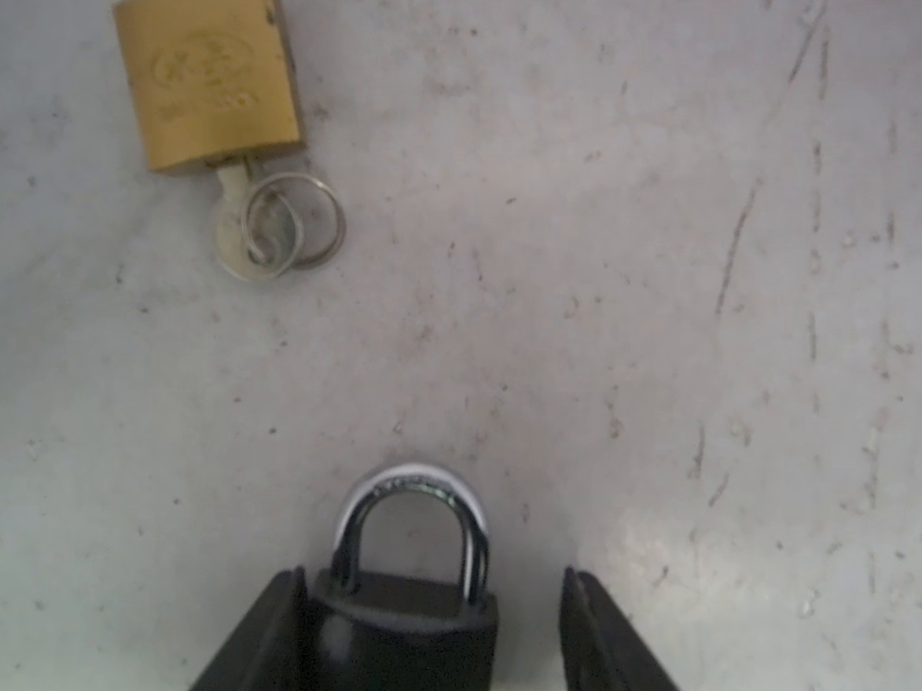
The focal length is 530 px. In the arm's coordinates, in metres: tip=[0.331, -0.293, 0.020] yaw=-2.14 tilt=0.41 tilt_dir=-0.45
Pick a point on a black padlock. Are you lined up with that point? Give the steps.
Black padlock: at (398, 639)
Going straight down, the gripper lands at: (435, 610)
Error right in the image ≈ -0.005 m
Error up in the image ≈ 0.004 m
Image right, in the arm's axes = (cos(yaw), sin(yaw)) = (cos(-2.14), sin(-2.14)) = (-0.539, -0.842)
Image up, in the arm's axes = (-sin(yaw), cos(yaw)) = (0.842, -0.539)
Move = error right × image right + error up × image up = -0.005 × (-0.539, -0.842) + 0.004 × (0.842, -0.539) = (0.006, 0.002) m
Target = tip + move = (0.331, -0.293) + (0.006, 0.002) = (0.337, -0.291) m
Length of the move = √(0.006² + 0.002²) = 0.006 m
Lined up (within 0.02 m)? 0.006 < 0.02, so yes
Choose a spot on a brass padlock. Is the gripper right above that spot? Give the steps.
Brass padlock: at (204, 43)
Going straight down, the gripper lands at: (435, 610)
Error right in the image ≈ -0.033 m
Error up in the image ≈ 0.089 m
Image right, in the arm's axes = (cos(yaw), sin(yaw)) = (cos(-2.14), sin(-2.14)) = (-0.539, -0.842)
Image up, in the arm's axes = (-sin(yaw), cos(yaw)) = (0.842, -0.539)
Move = error right × image right + error up × image up = -0.033 × (-0.539, -0.842) + 0.089 × (0.842, -0.539) = (0.093, -0.020) m
Target = tip + move = (0.331, -0.293) + (0.093, -0.020) = (0.424, -0.313) m
Length of the move = √(0.093² + (-0.020)²) = 0.095 m
Lined up (within 0.02 m)? 0.095 ≥ 0.02, so no
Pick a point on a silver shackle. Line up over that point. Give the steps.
Silver shackle: at (424, 479)
Going straight down, the gripper lands at: (435, 610)
Error right in the image ≈ -0.002 m
Error up in the image ≈ 0.021 m
Image right, in the arm's axes = (cos(yaw), sin(yaw)) = (cos(-2.14), sin(-2.14)) = (-0.539, -0.842)
Image up, in the arm's axes = (-sin(yaw), cos(yaw)) = (0.842, -0.539)
Move = error right × image right + error up × image up = -0.002 × (-0.539, -0.842) + 0.021 × (0.842, -0.539) = (0.019, -0.010) m
Target = tip + move = (0.331, -0.293) + (0.019, -0.010) = (0.350, -0.303) m
Length of the move = √(0.019² + (-0.010)²) = 0.021 m
Lined up already (within 0.02 m)? 0.021 ≥ 0.02, so no
